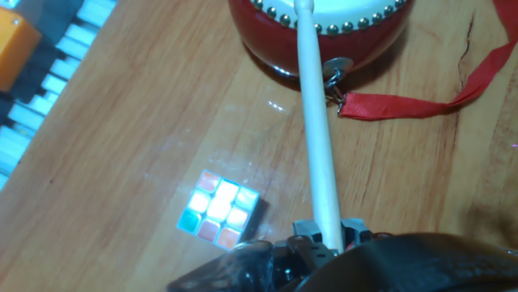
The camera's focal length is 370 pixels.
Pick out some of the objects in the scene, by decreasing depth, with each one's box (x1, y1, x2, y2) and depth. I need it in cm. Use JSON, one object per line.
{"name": "toy piano keyboard", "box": [0, 0, 116, 191], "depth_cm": 42.3}
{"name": "orange plastic object", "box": [0, 7, 41, 92], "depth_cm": 36.1}
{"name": "toy piano keyboard", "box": [177, 171, 260, 250], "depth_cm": 31.1}
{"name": "red drum", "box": [228, 0, 414, 75], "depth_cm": 30.3}

